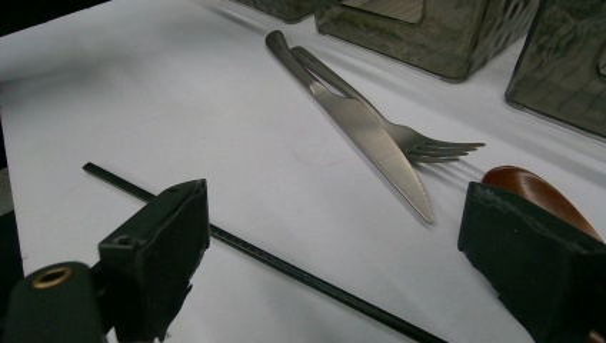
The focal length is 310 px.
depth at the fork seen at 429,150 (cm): 16.9
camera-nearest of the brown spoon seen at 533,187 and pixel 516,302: pixel 516,302
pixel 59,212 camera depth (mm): 187
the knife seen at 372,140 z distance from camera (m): 0.180
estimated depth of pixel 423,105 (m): 0.200
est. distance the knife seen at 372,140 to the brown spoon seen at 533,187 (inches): 3.1
